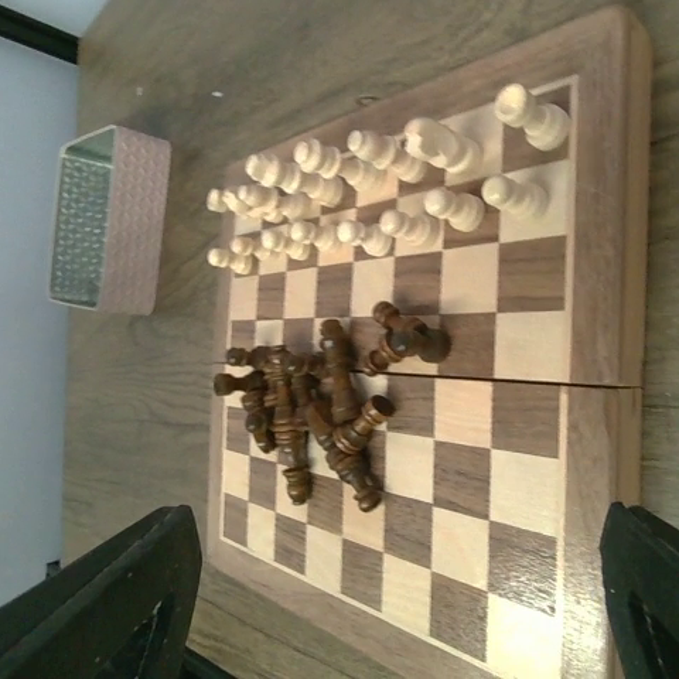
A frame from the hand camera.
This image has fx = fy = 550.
[request] from the fingertips, is the dark brown pawn at 351,437 under 39 centimeters away
True or false?
[reply] true
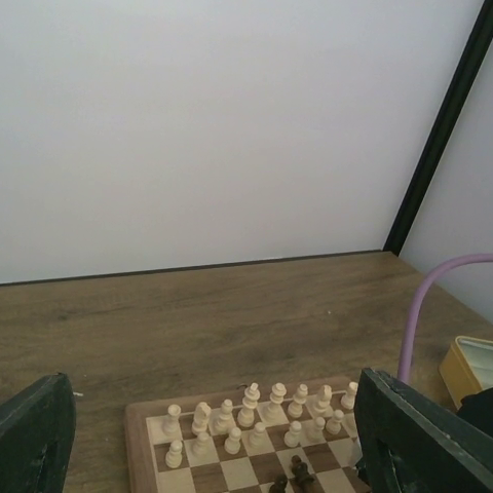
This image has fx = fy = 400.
[request] from the fingertips, is the board at 249,471 under 20 centimeters away
True or false?
[reply] false
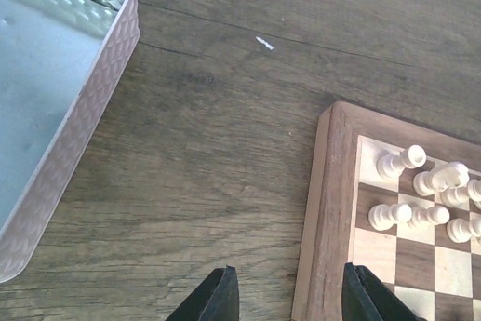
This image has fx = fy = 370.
[request] from the fingertips, is the tray at 63,21 under 11 centimeters away
True or false?
[reply] false
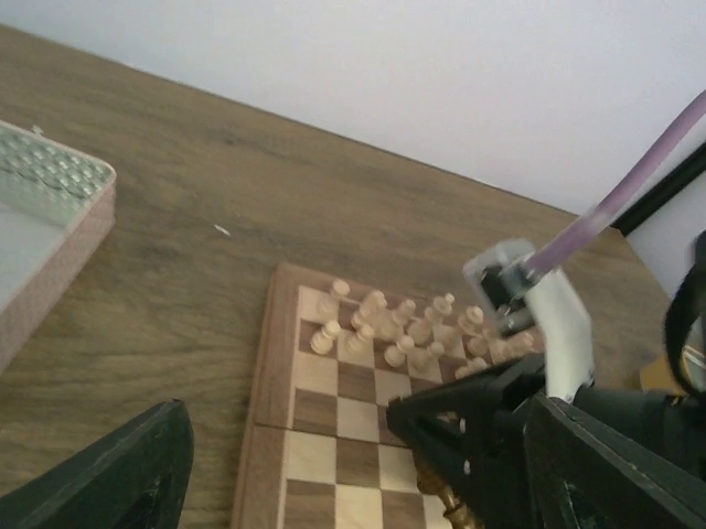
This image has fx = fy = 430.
[request] from the fingertips, is the board at 324,465 under 40 centimeters away
True or false?
[reply] true
